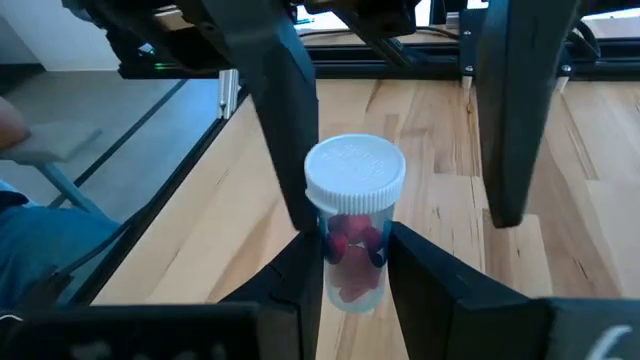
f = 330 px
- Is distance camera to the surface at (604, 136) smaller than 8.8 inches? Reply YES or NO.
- NO
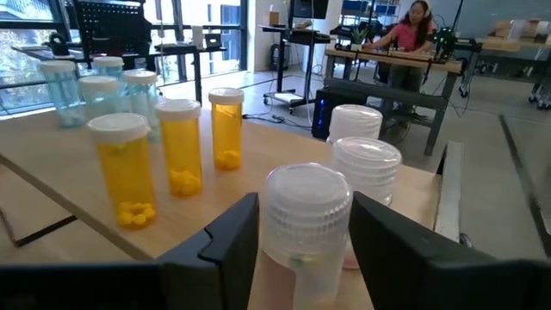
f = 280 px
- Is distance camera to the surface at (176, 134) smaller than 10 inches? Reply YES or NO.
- YES
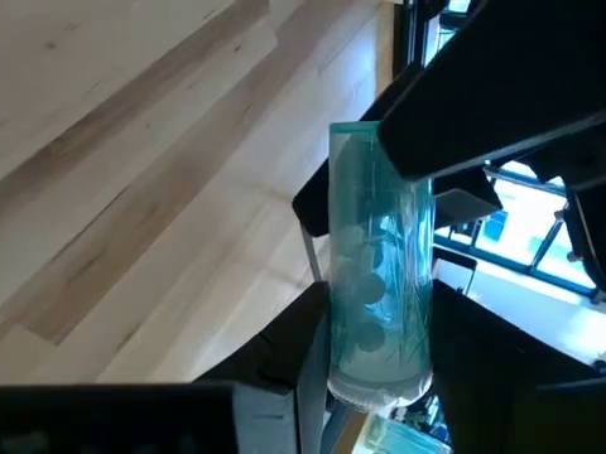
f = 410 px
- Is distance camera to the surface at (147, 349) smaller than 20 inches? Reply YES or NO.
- YES
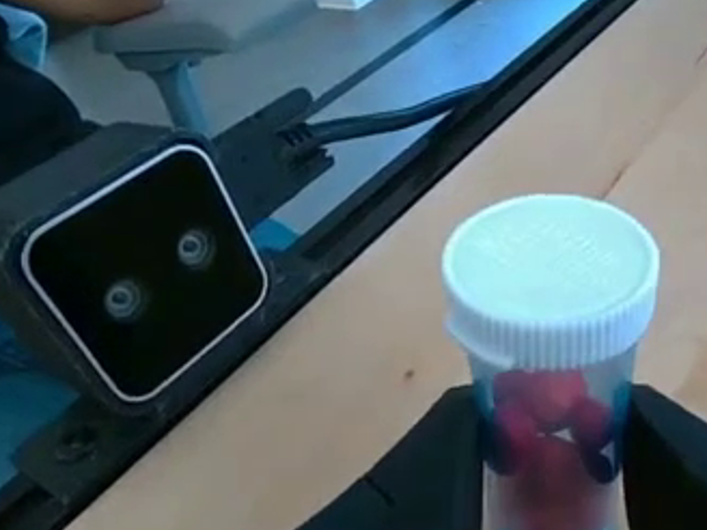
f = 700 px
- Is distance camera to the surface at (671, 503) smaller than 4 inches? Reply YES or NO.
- YES
